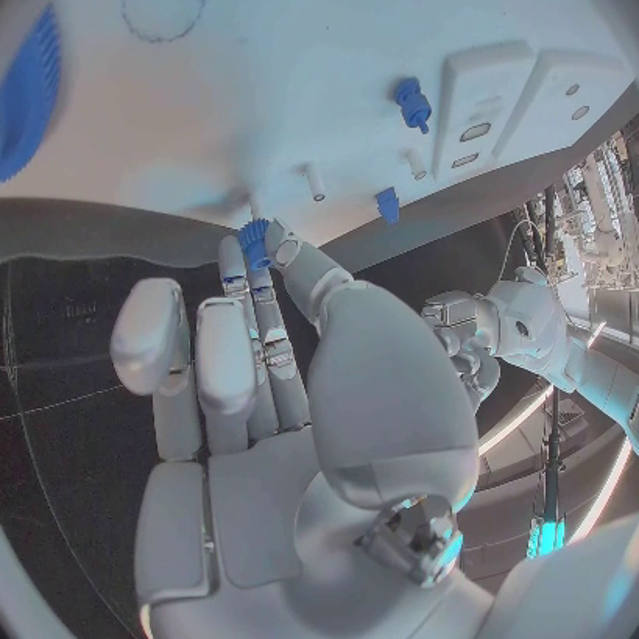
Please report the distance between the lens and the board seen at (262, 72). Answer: It's roughly 55 mm from the lens.
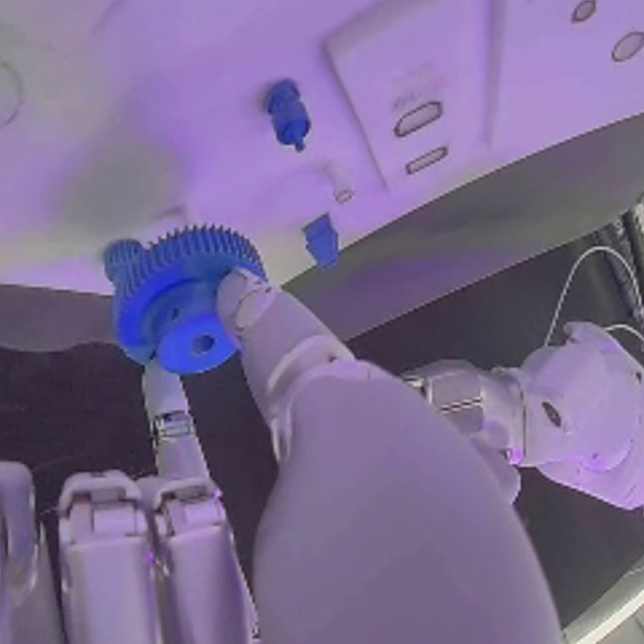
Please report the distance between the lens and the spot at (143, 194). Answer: It's roughly 153 mm from the lens.
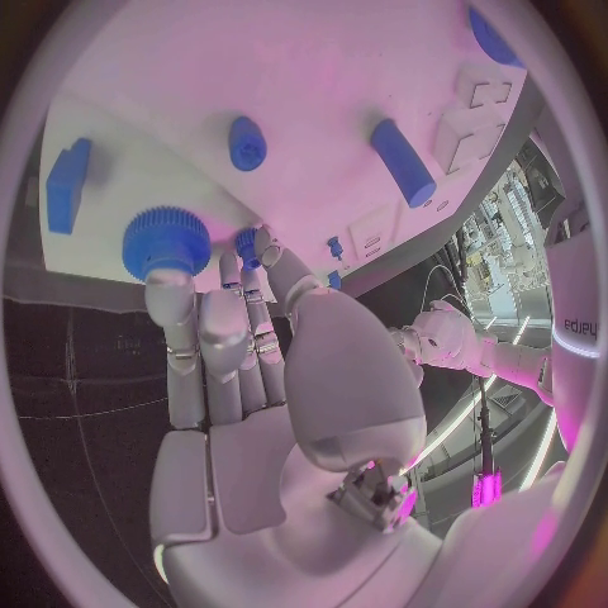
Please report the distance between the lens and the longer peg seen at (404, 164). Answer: It's roughly 61 mm from the lens.
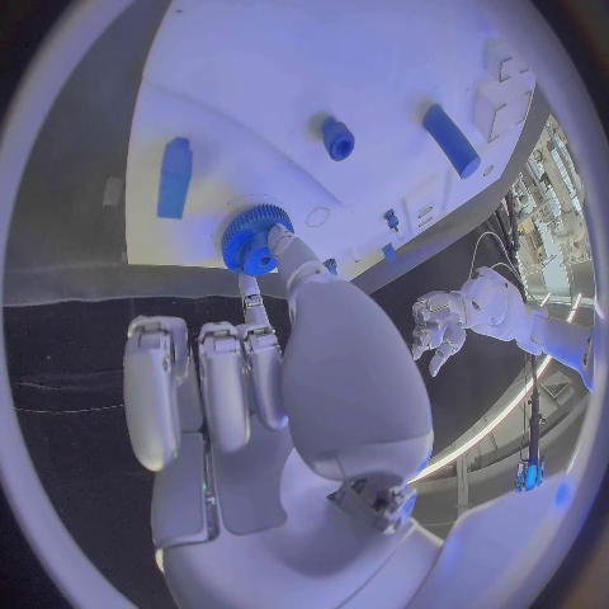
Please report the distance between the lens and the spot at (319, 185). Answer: It's roughly 118 mm from the lens.
